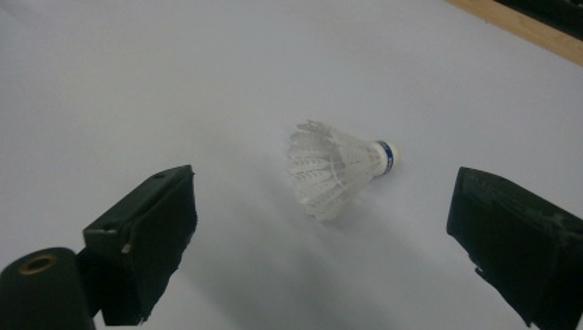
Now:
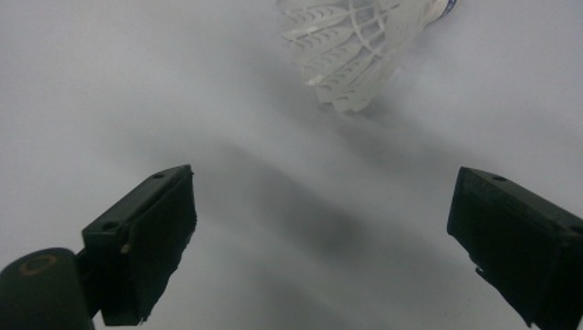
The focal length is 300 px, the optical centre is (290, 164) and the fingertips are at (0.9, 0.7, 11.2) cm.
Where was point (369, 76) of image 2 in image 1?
[340, 201]
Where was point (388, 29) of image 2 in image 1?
[348, 173]
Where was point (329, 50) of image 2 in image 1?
[316, 183]
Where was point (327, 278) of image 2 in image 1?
out of view
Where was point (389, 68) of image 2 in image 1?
[353, 198]
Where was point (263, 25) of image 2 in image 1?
[276, 163]
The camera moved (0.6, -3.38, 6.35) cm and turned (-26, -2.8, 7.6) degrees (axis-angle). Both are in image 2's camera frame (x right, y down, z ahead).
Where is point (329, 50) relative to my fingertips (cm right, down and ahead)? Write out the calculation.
Match in image 1: (316, 183)
Lens distortion: small, but the shift is too small to rely on once the turn is undone
Estimated depth ≈ 14.3 cm
Right of the camera = (x − centre x) × depth ÷ focal length = (329 − 290) × 14.3 ÷ 300 = 1.9 cm
Down from the camera = (y − centre y) × depth ÷ focal length = (50 − 164) × 14.3 ÷ 300 = -5.4 cm
From the fingertips = (right, down, depth) − fingertips = (1.9, -5.4, 14.3) − (0.9, 0.7, 11.2) = (1.0, -6.1, 3.1) cm
Would closing now pinch that exact spot? no
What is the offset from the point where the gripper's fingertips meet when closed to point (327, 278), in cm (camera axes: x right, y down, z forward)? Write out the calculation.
Match in image 1: out of view, so can't triangulate
Estimated depth ≈ 13.7 cm
Right of the camera = (x − centre x) × depth ÷ focal length = (327 − 290) × 13.7 ÷ 300 = 1.7 cm
Down from the camera = (y − centre y) × depth ÷ focal length = (278 − 164) × 13.7 ÷ 300 = 5.2 cm
From the fingertips = (right, down, depth) − fingertips = (1.7, 5.2, 13.7) − (0.9, 0.7, 11.2) = (0.8, 4.5, 2.5) cm
Would closing now pinch that exact spot? no
